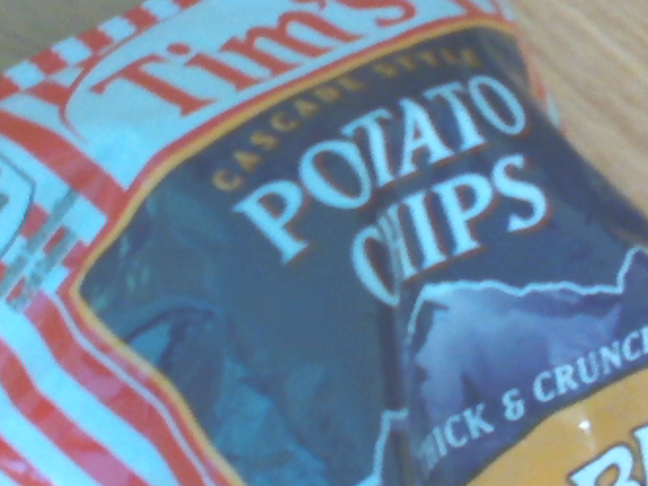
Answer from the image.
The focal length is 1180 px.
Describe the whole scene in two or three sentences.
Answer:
A bag of Tim's Cascade Style Potato Chips fills most of the view, lying on a light wood-look surface. The bag has red and white stripes around a dark panel with a mountain drawing and pale lettering. The picture is a little blurry and the bag is tilted and cut off at the edges.
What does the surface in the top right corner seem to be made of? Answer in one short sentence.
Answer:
It seems to be made of light wood or something with a wood-grain look.
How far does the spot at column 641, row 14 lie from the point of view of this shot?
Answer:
25.1 centimeters
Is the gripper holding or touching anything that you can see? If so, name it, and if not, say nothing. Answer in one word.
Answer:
Nothing
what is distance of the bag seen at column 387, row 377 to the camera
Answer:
15.4 centimeters
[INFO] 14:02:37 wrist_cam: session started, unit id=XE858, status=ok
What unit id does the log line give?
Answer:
The unit id is XE858.
